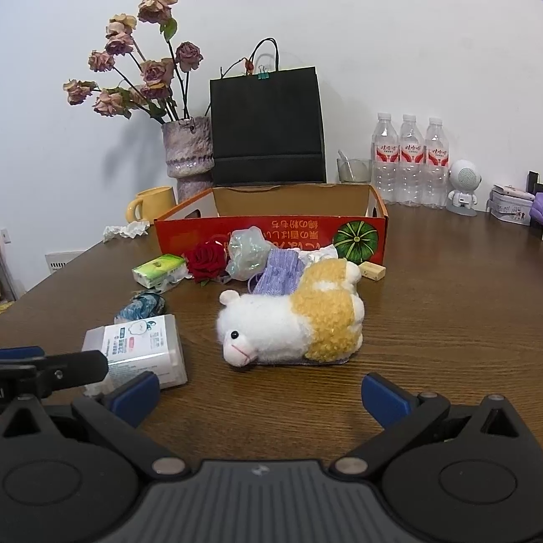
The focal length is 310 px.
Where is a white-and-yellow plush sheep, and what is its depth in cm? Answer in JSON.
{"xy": [315, 323], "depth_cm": 22.8}
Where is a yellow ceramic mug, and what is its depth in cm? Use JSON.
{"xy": [150, 204], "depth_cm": 68.6}
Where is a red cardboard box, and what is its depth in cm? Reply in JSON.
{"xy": [303, 217], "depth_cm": 38.5}
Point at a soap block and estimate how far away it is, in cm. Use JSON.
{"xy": [375, 272], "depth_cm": 36.9}
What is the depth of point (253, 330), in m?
0.241
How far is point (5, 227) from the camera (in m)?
1.238
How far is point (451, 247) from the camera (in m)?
0.451
